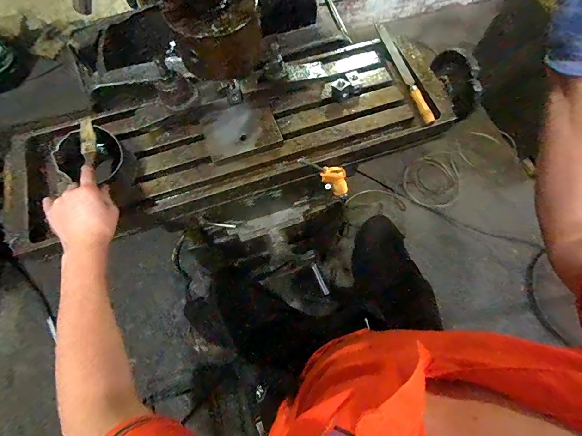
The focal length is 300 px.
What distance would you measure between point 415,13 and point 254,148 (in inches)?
77.60

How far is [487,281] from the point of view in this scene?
4.406 feet

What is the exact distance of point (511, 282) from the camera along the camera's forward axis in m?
1.318

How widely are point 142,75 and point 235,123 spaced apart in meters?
0.224

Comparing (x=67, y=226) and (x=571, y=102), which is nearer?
(x=571, y=102)

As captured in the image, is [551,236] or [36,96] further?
[36,96]

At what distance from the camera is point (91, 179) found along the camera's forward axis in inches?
16.80

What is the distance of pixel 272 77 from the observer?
562 millimetres

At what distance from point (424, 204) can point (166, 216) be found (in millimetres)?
1279

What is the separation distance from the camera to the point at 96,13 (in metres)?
1.354

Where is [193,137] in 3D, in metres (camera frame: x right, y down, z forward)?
(-0.180, -0.149, 0.551)

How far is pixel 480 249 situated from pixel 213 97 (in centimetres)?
139.0

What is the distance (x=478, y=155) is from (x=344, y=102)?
3.954 ft

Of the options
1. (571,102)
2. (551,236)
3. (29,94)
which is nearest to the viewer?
(571,102)

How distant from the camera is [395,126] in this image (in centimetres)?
57.1

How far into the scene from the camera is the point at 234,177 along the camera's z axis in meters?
0.544

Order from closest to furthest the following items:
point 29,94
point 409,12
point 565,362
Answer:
point 565,362, point 29,94, point 409,12

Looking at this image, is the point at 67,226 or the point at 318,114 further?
the point at 318,114

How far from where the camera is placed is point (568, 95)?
258 mm

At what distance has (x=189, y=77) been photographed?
0.514m

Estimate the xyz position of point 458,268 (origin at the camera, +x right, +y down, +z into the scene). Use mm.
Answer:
(780, 232, 1392)

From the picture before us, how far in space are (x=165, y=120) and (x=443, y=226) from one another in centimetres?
134.2

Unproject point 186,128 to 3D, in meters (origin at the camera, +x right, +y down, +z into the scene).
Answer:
(-0.194, -0.167, 0.560)
